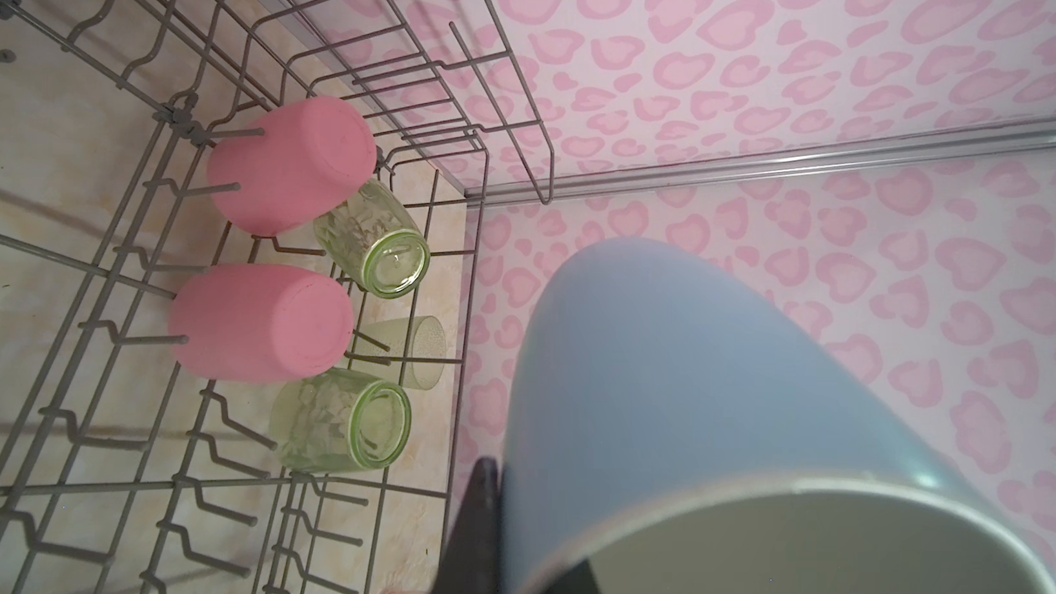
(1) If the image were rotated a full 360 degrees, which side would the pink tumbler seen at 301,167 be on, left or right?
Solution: left
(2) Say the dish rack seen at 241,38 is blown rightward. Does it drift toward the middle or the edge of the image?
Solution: the middle
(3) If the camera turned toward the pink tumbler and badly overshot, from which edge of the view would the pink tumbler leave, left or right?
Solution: right
